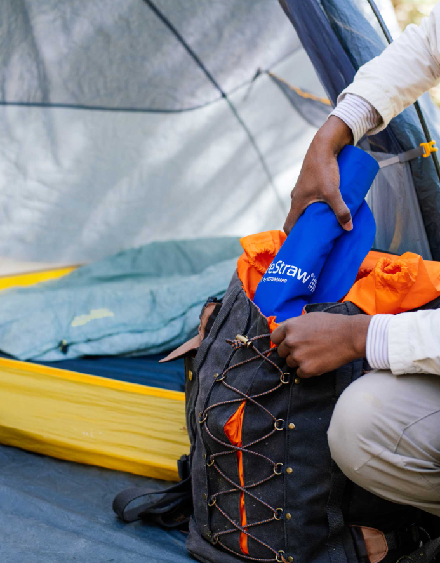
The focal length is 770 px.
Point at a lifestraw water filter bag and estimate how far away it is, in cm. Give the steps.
Location: (322, 247)
Edge pixels: (277, 320), (375, 160)
Size in pixels = sqrt((375 - 277)**2 + (320 - 160)**2) = 188 px
True size ~ 31.9 cm
Distance = focal length * true size / size in pixels = 770 * 31.9 / 188 = 130.7 cm
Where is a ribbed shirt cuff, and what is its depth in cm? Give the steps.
Location: (378, 342)
Edge pixels: (377, 369), (380, 315)
Size in pixels = sqrt((380 - 377)**2 + (369 - 315)**2) = 54 px
True size ~ 8.0 cm
Distance = focal length * true size / size in pixels = 770 * 8.0 / 54 = 114.1 cm
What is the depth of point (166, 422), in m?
1.679
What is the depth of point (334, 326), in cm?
116.0
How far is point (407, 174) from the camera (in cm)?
163.4
